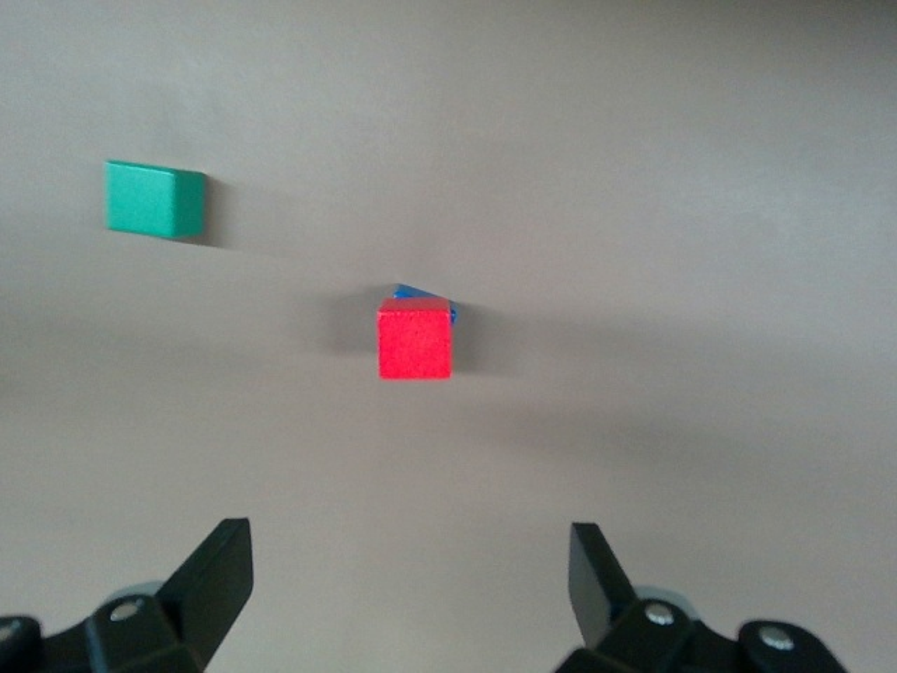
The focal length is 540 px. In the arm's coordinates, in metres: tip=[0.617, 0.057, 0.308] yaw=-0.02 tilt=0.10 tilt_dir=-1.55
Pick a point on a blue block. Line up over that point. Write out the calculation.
Blue block: at (402, 290)
Spot straight below the gripper: (431, 359)
Error right in the image ≈ -0.025 m
Error up in the image ≈ 0.037 m
Image right, in the arm's axes = (cos(yaw), sin(yaw)) = (cos(-0.02), sin(-0.02)) = (1.000, -0.020)
Image up, in the arm's axes = (-sin(yaw), cos(yaw)) = (0.020, 1.000)
Move = error right · image right + error up · image up = -0.025 · (1.000, -0.020) + 0.037 · (0.020, 1.000) = (-0.024, 0.037) m
Goal = tip + move = (0.617, 0.057) + (-0.024, 0.037) = (0.593, 0.094) m
Length of the move = √((-0.024)² + 0.037²) = 0.044 m
Lined up already (within 0.02 m)? 0.044 ≥ 0.02, so no
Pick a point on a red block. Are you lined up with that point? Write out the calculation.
Red block: at (412, 325)
Spot straight below the gripper: (431, 359)
Error right in the image ≈ -0.012 m
Error up in the image ≈ 0.023 m
Image right, in the arm's axes = (cos(yaw), sin(yaw)) = (cos(-0.02), sin(-0.02)) = (1.000, -0.020)
Image up, in the arm's axes = (-sin(yaw), cos(yaw)) = (0.020, 1.000)
Move = error right · image right + error up · image up = -0.012 · (1.000, -0.020) + 0.023 · (0.020, 1.000) = (-0.012, 0.023) m
Goal = tip + move = (0.617, 0.057) + (-0.012, 0.023) = (0.605, 0.080) m
Length of the move = √((-0.012)² + 0.023²) = 0.026 m
Lined up (within 0.02 m)? 0.026 ≥ 0.02, so no
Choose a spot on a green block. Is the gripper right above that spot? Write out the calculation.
Green block: at (150, 199)
Spot straight below the gripper: (431, 359)
Error right in the image ≈ -0.202 m
Error up in the image ≈ 0.110 m
Image right, in the arm's axes = (cos(yaw), sin(yaw)) = (cos(-0.02), sin(-0.02)) = (1.000, -0.020)
Image up, in the arm's axes = (-sin(yaw), cos(yaw)) = (0.020, 1.000)
Move = error right · image right + error up · image up = -0.202 · (1.000, -0.020) + 0.110 · (0.020, 1.000) = (-0.200, 0.114) m
Goal = tip + move = (0.617, 0.057) + (-0.200, 0.114) = (0.417, 0.171) m
Length of the move = √((-0.200)² + 0.114²) = 0.230 m
Lined up (within 0.02 m)? 0.230 ≥ 0.02, so no
